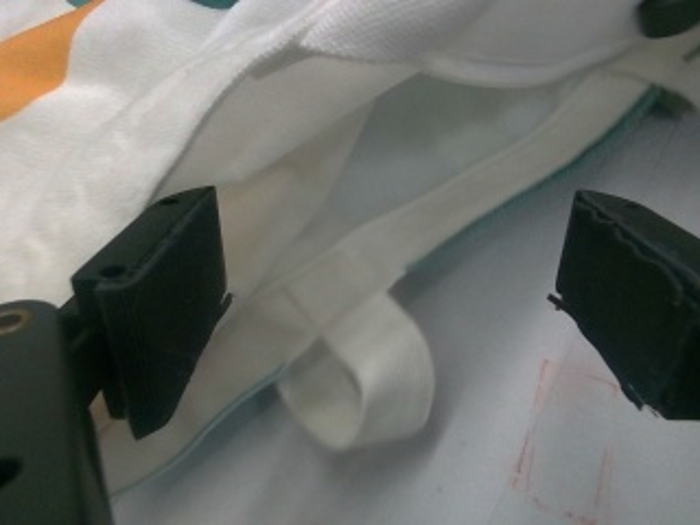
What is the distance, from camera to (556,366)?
15.2 centimetres

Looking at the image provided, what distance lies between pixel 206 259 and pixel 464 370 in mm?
94

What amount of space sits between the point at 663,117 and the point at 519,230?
0.318ft

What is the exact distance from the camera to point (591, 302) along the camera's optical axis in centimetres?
9.5

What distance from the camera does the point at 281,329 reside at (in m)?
0.141

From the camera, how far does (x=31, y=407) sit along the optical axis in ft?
0.188

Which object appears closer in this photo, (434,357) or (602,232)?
(602,232)

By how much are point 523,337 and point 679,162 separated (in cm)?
11.0

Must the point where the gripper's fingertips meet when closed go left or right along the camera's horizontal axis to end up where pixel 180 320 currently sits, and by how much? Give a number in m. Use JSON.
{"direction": "left", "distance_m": 0.038}

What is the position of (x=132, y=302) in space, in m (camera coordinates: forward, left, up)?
(0.071, 0.032, -0.006)

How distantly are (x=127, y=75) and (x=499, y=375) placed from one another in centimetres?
16.1

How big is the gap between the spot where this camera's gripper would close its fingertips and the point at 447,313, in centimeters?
6.6

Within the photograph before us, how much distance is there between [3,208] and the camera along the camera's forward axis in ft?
0.514

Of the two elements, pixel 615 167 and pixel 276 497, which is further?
pixel 615 167

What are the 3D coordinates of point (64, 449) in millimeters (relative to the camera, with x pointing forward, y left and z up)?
(53, 31, -21)

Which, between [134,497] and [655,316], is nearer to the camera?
[655,316]

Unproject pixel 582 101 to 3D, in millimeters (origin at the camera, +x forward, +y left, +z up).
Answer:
(193, -96, 66)

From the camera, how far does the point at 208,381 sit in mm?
136

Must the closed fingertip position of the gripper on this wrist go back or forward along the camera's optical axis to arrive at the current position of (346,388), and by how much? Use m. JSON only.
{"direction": "forward", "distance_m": 0.028}

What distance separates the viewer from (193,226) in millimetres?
91

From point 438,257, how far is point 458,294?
1.6cm

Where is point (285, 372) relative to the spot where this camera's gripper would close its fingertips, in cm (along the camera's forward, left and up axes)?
(2.9, 2.6, -3.6)

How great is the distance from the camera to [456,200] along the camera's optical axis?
0.588ft

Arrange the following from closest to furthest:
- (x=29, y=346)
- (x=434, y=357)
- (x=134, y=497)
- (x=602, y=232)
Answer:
(x=29, y=346) → (x=602, y=232) → (x=134, y=497) → (x=434, y=357)

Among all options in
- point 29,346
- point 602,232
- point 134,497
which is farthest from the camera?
point 134,497

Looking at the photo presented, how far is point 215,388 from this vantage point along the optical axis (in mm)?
136
